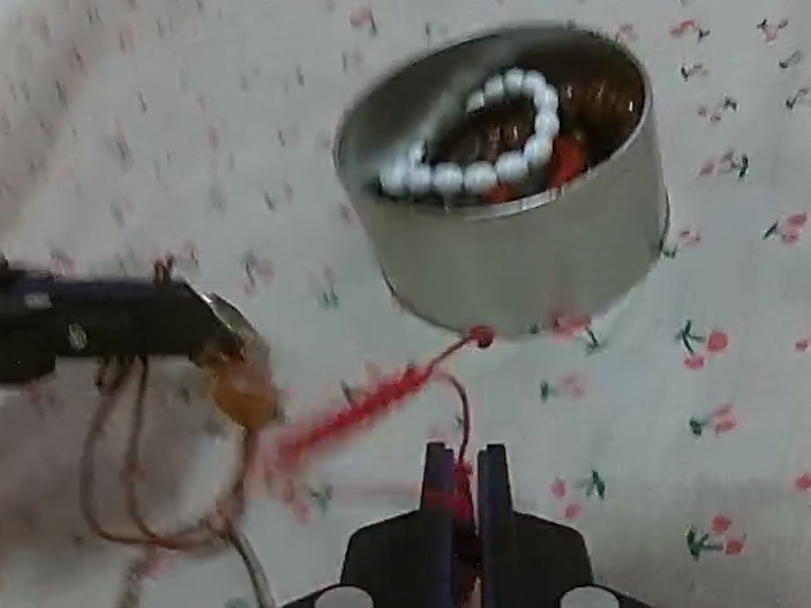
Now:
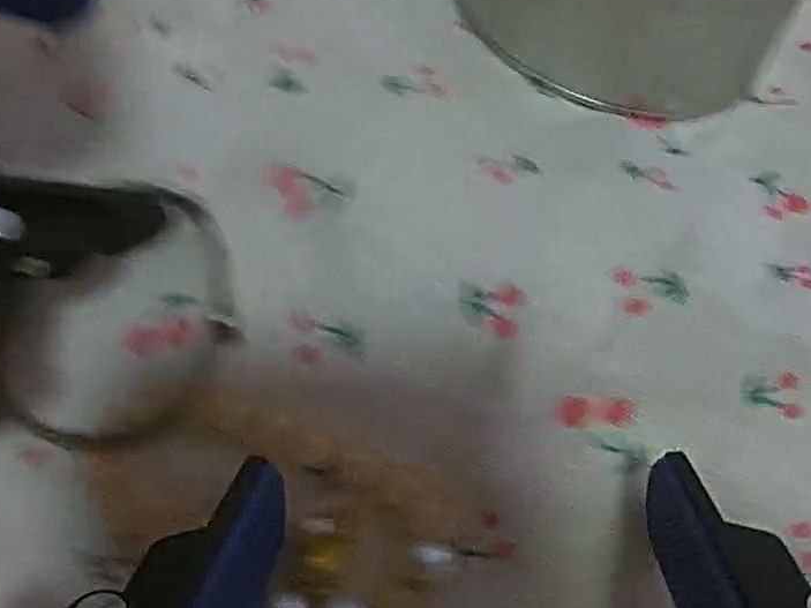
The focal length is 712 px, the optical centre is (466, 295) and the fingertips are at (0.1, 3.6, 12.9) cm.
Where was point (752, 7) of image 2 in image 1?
[604, 192]
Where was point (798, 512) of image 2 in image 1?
out of view
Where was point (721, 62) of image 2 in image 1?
[607, 247]
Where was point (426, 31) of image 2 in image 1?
[368, 329]
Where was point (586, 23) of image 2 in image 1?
[472, 278]
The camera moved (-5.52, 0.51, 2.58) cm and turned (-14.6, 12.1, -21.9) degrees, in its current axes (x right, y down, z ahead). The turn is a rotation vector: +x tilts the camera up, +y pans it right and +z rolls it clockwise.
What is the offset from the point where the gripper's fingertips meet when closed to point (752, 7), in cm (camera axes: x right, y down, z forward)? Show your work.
Match in image 1: (604, 192)
Lens distortion: too large to triangulate
Depth ≈ 14.6 cm
Right of the camera ≈ 6.6 cm
Down from the camera ≈ -6.7 cm
Offset = (right, down, depth) - fingertips = (6.6, -6.7, 14.6) - (0.1, 3.6, 12.9) = (6.5, -10.3, 1.7) cm
Would closing now pinch that exact spot? no
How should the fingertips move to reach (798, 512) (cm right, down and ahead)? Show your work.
Match in image 1: out of view, so can't triangulate
Depth ≈ 11.7 cm
Right of the camera ≈ 6.1 cm
Down from the camera ≈ 4.0 cm
Offset = (right, down, depth) - fingertips = (6.1, 4.0, 11.7) - (0.1, 3.6, 12.9) = (6.0, 0.4, -1.2) cm
Would closing now pinch that exact spot? no
